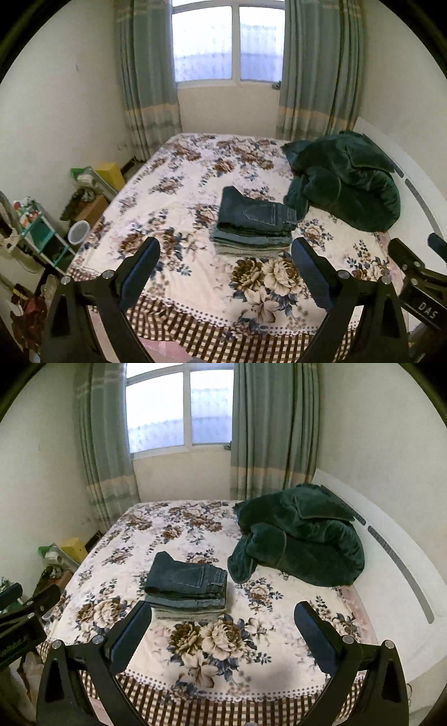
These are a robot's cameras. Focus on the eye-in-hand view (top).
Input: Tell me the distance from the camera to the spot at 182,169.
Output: Roughly 1.212 metres
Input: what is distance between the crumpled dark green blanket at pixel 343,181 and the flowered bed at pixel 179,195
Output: Roughly 0.967 metres
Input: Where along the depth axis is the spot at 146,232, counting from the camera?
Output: Roughly 0.783 metres
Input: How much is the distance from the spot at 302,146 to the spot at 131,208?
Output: Roughly 1.266 metres
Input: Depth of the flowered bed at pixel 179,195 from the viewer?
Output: Roughly 0.994 metres
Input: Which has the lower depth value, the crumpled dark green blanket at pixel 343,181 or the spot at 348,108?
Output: The crumpled dark green blanket at pixel 343,181
